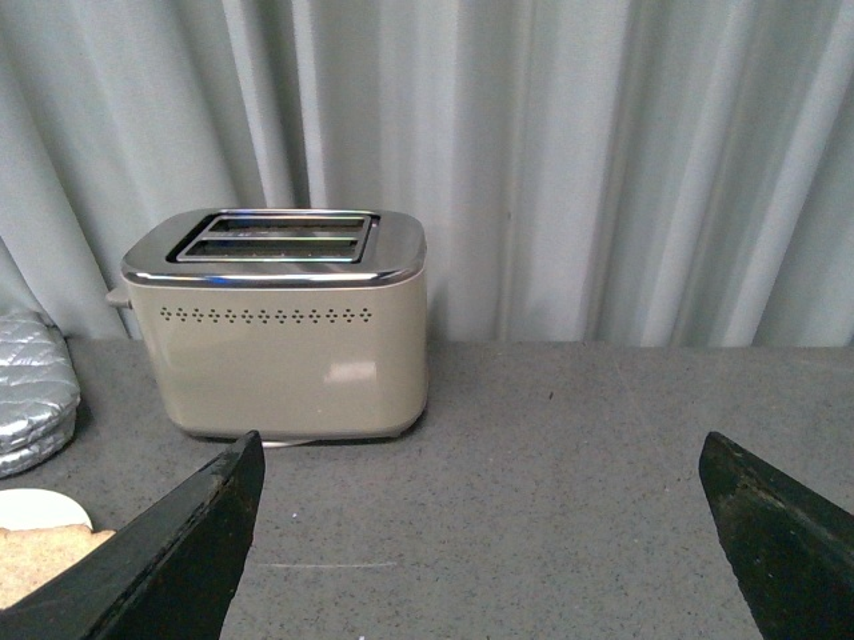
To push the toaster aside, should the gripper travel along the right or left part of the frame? Left.
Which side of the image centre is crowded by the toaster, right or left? Left.
